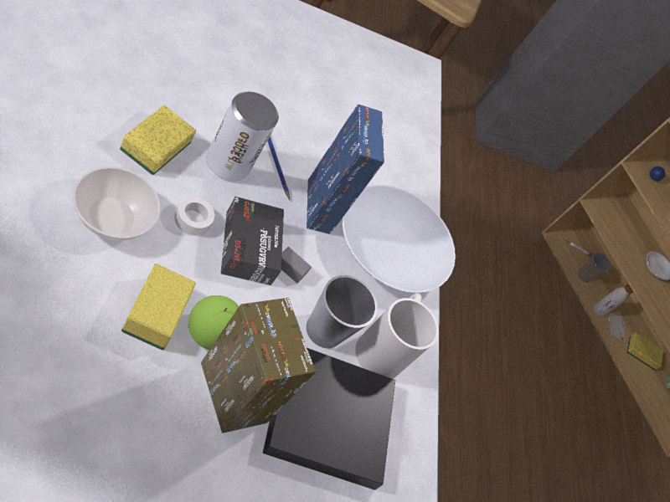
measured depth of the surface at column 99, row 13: 123.2 cm.
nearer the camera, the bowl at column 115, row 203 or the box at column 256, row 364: The box.
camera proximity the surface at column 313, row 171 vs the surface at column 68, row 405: The surface at column 68, row 405.
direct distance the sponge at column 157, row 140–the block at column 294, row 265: 25.1 cm.
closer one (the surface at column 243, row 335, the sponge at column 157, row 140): The surface at column 243, row 335.
